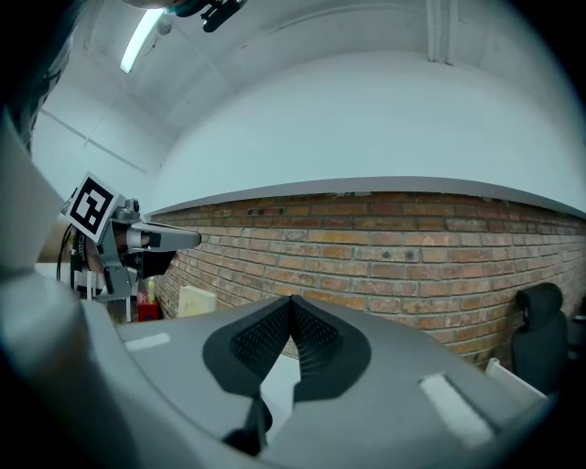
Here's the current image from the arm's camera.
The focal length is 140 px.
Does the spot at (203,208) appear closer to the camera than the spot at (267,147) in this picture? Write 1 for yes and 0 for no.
0
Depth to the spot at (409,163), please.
The depth is 13.5 inches.
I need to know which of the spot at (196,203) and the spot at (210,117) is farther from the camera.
The farther one is the spot at (210,117).
